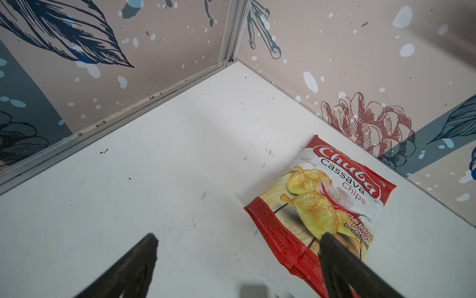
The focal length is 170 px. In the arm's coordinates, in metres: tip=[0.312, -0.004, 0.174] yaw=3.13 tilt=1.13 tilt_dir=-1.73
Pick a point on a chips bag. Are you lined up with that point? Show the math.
Chips bag: pixel (327, 204)
Going straight down, the gripper lands at: (197, 263)
Offset right in the image ~ 0.187 m
Offset up in the image ~ 0.071 m
Image right, in the arm's axes = (cos(yaw), sin(yaw)) = (cos(3.13), sin(3.13)) = (-1.000, 0.012)
Image up, in the arm's axes = (-sin(yaw), cos(yaw)) = (-0.012, -1.000)
Move = offset right * image right + offset up * image up = 0.187 * (-1.000, 0.012) + 0.071 * (-0.012, -1.000) = (-0.188, -0.069) m
Goal = tip + move = (0.312, -0.004) + (-0.188, -0.069) = (0.124, -0.073) m
Distance to move = sqrt((-0.188)**2 + (-0.069)**2) = 0.200 m
Lined up (within 0.02 m)? 0.200 >= 0.02, so no
